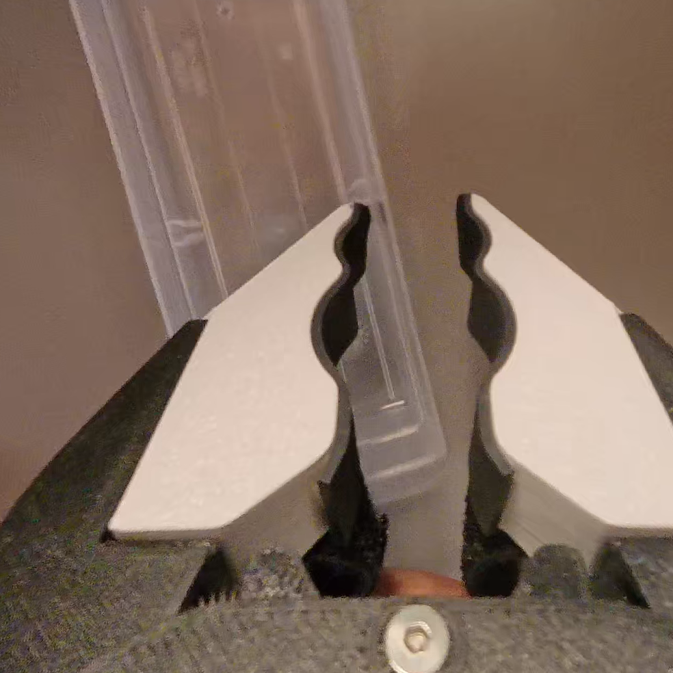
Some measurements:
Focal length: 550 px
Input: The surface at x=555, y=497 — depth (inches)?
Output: 2.6 in
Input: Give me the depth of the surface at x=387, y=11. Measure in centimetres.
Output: 17.0 cm
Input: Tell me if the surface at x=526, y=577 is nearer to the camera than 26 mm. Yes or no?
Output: No
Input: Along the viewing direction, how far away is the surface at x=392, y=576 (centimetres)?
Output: 18.9 cm
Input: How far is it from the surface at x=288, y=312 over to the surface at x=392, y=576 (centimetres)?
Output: 12.4 cm
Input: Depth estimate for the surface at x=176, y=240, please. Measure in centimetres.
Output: 17.0 cm
